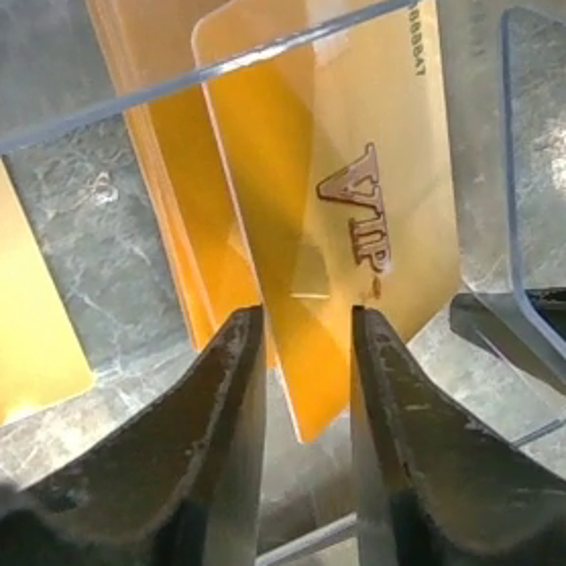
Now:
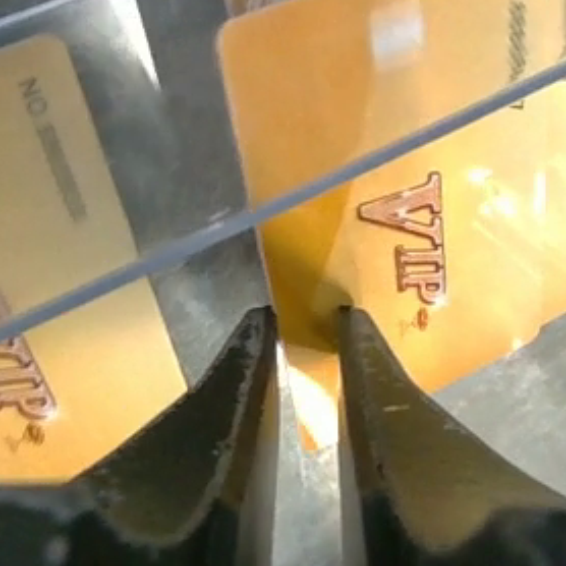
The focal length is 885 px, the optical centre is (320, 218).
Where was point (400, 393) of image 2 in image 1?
on the gripper
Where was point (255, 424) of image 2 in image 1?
on the gripper
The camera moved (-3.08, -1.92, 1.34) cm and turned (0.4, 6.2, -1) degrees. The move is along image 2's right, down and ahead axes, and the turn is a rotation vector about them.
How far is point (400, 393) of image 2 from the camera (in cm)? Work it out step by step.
In image 1: it moves with the camera, so can't triangulate
Estimated depth ≈ 10.3 cm
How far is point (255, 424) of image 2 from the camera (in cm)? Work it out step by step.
In image 1: it moves with the camera, so can't triangulate
Estimated depth ≈ 9.6 cm
